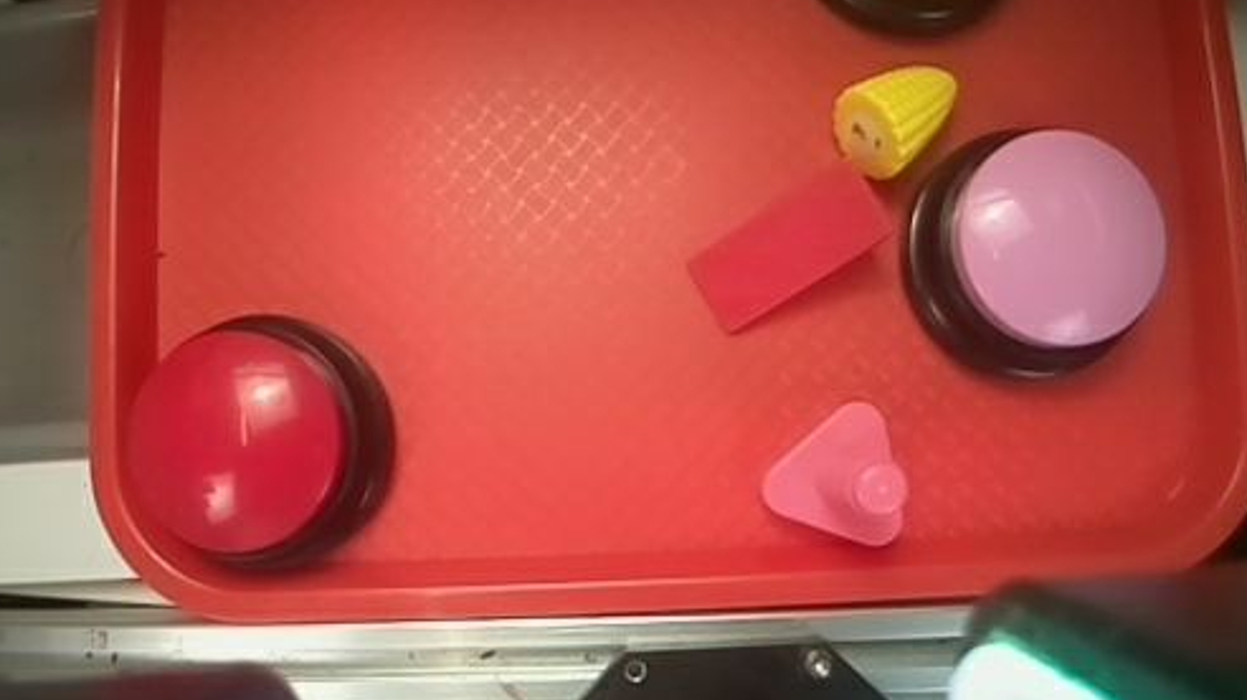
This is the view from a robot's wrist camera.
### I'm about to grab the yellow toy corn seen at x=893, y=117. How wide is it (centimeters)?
4.2 centimeters

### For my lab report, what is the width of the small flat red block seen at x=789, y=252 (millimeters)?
32 millimeters

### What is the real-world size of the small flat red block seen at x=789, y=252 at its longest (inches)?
2.6 inches

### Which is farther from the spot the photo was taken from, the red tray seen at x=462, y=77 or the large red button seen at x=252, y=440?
the red tray

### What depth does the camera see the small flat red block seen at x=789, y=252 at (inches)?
11.4 inches

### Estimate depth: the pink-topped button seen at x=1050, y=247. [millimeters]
268 millimeters

